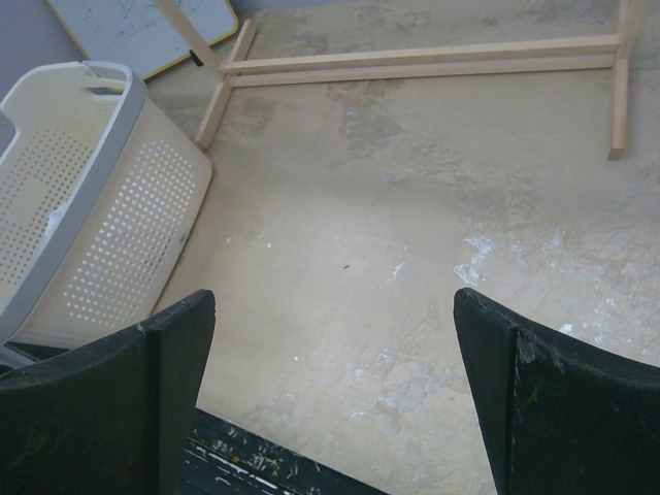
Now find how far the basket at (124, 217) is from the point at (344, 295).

29.5 centimetres.

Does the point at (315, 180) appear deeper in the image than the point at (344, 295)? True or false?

True.

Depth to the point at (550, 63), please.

52.1 centimetres.

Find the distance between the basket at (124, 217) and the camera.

50.7 centimetres.

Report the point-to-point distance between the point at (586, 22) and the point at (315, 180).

42.1 centimetres.

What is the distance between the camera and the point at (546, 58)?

52.2 centimetres.

